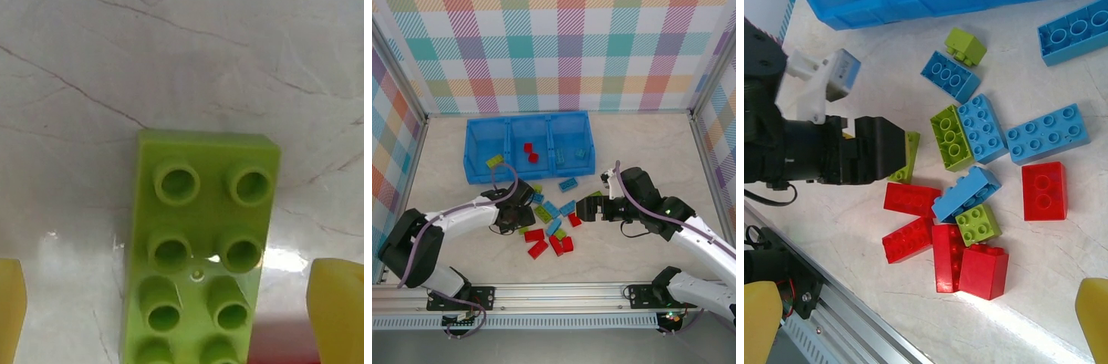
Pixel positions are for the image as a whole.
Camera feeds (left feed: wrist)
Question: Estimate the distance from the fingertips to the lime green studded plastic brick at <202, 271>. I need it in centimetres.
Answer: roughly 1.1 centimetres

